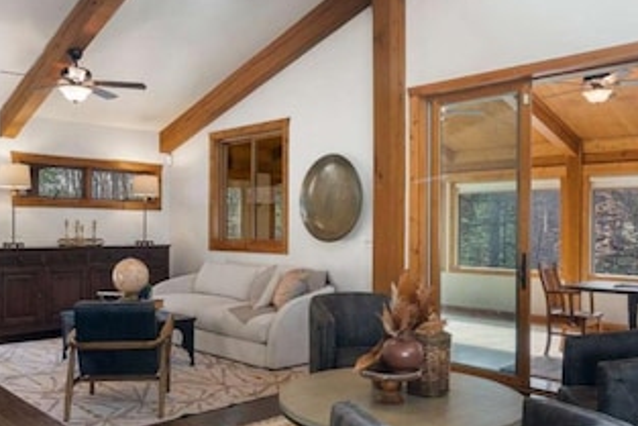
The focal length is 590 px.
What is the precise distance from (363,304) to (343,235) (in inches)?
87.7

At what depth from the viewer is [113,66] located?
6535 mm

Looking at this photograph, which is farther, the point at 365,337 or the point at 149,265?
the point at 149,265

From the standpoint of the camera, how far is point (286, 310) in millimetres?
5257

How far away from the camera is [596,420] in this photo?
152 cm

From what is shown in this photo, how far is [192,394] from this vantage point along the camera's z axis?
14.4 feet

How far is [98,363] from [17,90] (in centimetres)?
408

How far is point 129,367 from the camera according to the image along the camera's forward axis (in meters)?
3.92

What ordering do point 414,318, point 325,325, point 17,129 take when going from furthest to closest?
point 17,129 > point 325,325 > point 414,318

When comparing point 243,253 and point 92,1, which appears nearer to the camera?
point 92,1

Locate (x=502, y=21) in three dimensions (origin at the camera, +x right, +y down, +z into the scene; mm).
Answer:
(1441, -1494, 4745)

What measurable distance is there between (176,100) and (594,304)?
19.4 feet

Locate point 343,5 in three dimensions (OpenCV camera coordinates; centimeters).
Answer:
(24, -203, 596)

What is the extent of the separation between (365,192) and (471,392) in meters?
3.24

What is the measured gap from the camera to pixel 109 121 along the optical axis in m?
7.87

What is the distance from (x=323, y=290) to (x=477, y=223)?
167cm

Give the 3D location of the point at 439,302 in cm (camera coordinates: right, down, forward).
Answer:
(107, 81, 525)

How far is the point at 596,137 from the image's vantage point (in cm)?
810

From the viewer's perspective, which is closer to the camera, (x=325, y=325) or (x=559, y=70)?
(x=325, y=325)

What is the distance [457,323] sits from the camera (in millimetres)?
5160

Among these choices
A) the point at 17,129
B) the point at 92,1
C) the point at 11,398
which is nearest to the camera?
the point at 11,398

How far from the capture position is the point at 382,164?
5.40m

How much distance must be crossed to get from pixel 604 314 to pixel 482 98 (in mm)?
3966
